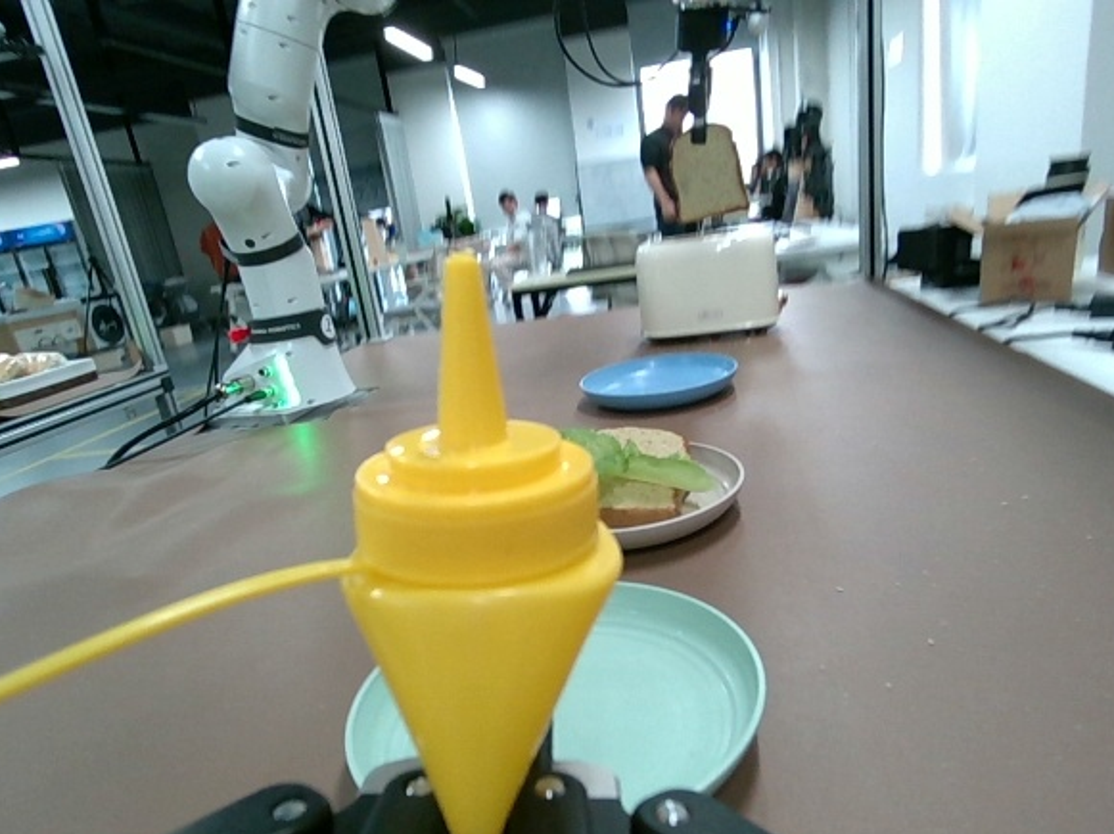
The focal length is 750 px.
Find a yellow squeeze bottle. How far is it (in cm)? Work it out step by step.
Location: (486, 556)
Edges: (356, 545), (588, 630)
Apparent size = sqrt((588 - 356)^2 + (630 - 545)^2) = 247 px
True size ≈ 3.7 cm
Depth = focal length * true size / apparent size = 750 * 3.7 / 247 = 11.2 cm
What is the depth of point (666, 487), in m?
0.579
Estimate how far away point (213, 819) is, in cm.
10.7
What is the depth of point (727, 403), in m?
0.861
